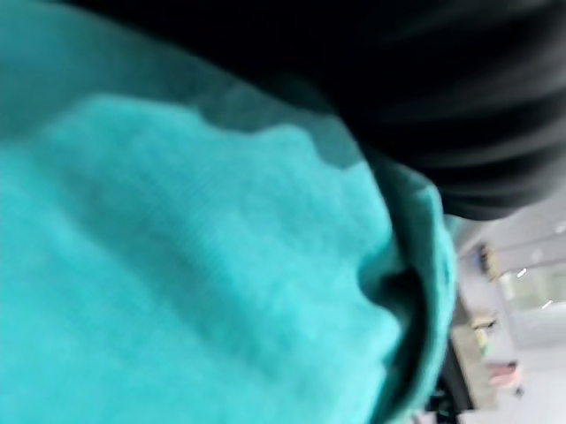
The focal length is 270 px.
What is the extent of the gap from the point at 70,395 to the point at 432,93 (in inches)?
3.60

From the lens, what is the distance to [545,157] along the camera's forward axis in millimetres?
73

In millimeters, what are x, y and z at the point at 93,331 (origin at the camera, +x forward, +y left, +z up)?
(45, 33, -19)

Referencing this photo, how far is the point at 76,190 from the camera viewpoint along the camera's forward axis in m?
0.047

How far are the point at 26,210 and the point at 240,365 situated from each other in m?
0.051

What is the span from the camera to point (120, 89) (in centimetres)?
6.2

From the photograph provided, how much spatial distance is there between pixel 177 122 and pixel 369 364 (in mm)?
88

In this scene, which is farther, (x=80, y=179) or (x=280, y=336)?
(x=280, y=336)

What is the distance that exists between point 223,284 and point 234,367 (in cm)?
2.2

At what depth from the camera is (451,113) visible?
66mm

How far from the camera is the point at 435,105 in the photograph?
0.065 metres

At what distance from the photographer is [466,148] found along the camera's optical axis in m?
0.072

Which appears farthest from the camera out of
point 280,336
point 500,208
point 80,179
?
point 500,208

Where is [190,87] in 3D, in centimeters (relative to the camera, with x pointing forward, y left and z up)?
(7.1, 2.6, 3.5)

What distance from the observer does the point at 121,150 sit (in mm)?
52

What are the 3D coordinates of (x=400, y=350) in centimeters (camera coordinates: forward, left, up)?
(9.7, -4.0, -4.7)

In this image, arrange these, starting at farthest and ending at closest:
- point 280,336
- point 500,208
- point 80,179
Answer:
1. point 500,208
2. point 280,336
3. point 80,179

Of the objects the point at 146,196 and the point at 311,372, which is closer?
the point at 146,196

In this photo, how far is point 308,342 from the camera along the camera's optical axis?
7.4 centimetres

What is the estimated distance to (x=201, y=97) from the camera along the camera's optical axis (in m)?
0.071

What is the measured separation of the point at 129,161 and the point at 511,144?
0.298ft
